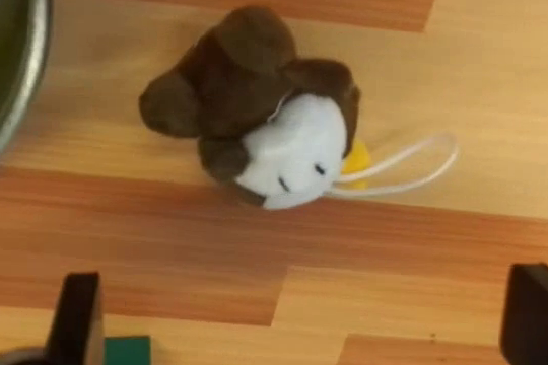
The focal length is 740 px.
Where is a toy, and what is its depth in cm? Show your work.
Position in the image: (264, 102)
Edges: (246, 201), (342, 64)
Size in the image = sqrt((342 - 246)**2 + (201 - 64)**2) = 167 px
Real size ~ 4.7 cm
Depth = focal length * real size / size in the image = 740 * 4.7 / 167 = 20.8 cm
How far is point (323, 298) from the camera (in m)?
0.285
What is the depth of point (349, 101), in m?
0.212
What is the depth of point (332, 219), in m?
0.264
